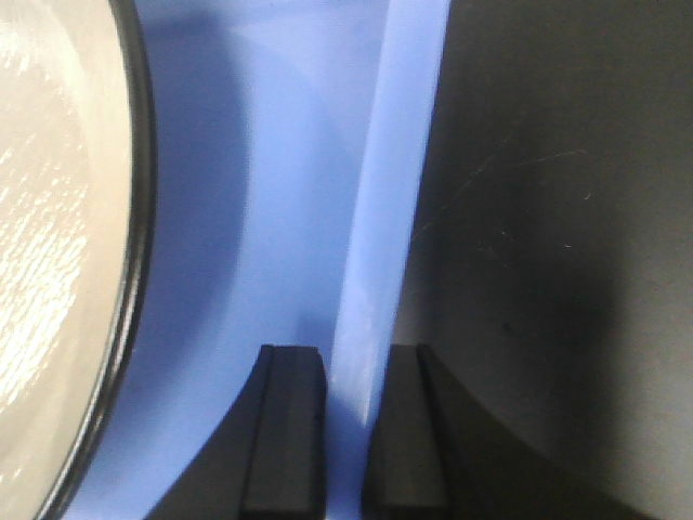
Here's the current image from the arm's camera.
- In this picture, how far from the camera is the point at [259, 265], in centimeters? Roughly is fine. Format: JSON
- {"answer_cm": 21}
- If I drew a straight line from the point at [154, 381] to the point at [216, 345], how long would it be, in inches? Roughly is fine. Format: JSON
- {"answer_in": 1}
